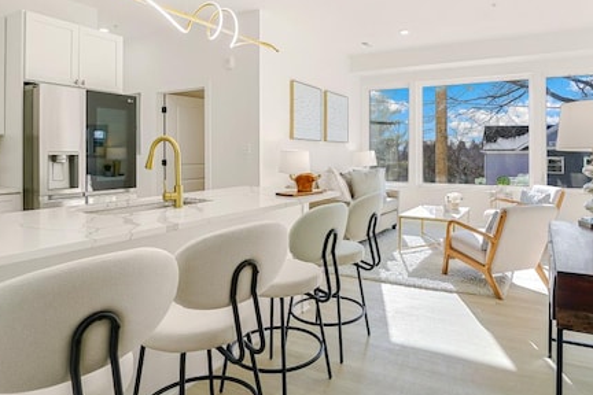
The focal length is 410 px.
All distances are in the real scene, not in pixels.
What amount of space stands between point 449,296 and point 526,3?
3266 mm

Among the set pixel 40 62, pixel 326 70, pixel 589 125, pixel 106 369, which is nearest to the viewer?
pixel 106 369

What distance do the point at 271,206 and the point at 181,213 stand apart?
429 millimetres

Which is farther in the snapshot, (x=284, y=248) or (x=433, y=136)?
(x=433, y=136)

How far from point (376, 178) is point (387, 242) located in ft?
3.04

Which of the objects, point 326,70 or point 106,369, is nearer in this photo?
point 106,369

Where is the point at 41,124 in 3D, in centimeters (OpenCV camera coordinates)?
(-208, -62, 353)

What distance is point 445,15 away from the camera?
4555 millimetres

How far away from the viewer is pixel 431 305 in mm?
3093

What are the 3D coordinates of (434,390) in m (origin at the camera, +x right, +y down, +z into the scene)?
(0.69, 0.95, 2.03)

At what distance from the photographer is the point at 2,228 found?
1.52 metres

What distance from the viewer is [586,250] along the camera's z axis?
151 centimetres

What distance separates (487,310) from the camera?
9.69 feet

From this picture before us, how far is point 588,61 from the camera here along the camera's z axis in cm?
524

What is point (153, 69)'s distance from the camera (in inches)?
215

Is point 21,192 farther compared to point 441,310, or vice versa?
point 21,192

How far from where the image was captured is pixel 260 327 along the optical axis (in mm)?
1495

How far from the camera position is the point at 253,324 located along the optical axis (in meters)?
2.33

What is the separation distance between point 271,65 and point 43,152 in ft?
8.22

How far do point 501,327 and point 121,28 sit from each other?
5.29 meters

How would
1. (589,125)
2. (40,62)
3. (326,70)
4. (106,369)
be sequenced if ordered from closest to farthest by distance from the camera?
(106,369) < (589,125) < (40,62) < (326,70)

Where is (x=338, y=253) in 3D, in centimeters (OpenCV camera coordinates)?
(24, 31, 232)

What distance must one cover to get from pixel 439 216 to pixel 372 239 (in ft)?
6.05
